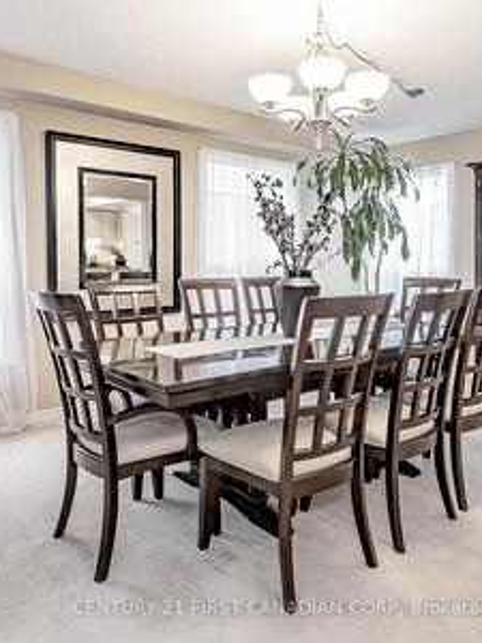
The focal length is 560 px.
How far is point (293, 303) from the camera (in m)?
2.923
